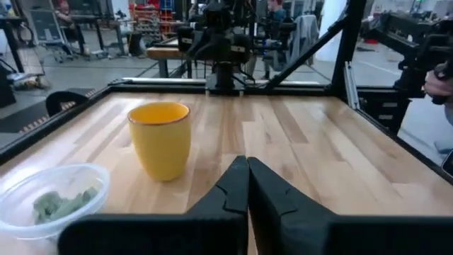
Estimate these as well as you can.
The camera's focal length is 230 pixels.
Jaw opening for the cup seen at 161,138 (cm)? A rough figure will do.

Maybe 8 cm.

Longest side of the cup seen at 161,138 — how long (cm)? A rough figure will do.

I'd put the cup seen at 161,138 at 12 cm.

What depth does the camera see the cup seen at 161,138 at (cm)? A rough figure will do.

It's roughly 30 cm from the lens.

